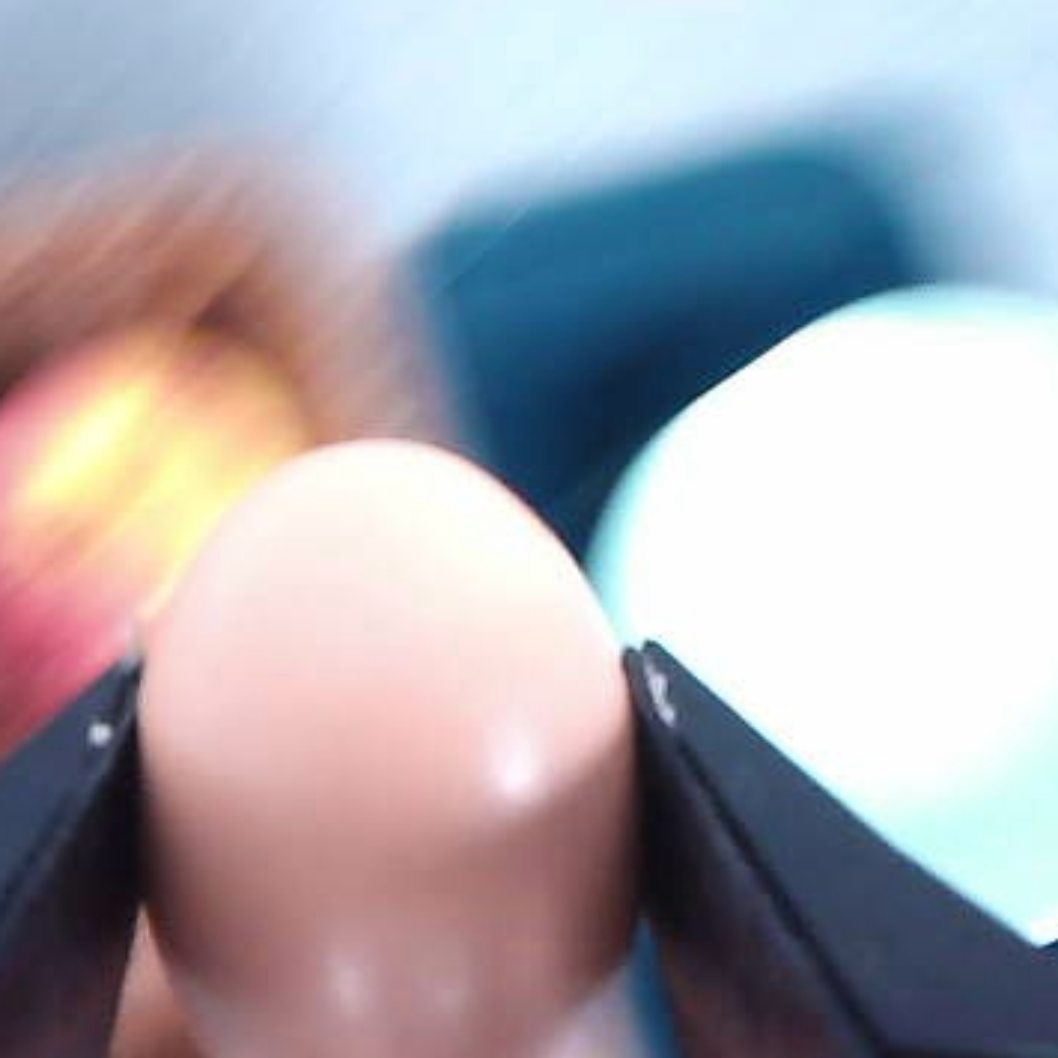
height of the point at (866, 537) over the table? Its height is 34 mm.
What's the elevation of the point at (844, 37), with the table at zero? It's 0 mm up.
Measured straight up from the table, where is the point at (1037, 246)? Its height is 0 mm.
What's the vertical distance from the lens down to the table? The camera is at 355 mm.
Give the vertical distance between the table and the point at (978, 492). Its height is 41 mm.
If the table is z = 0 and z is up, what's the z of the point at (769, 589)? It's 30 mm up.
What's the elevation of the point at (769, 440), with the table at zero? Its height is 40 mm.
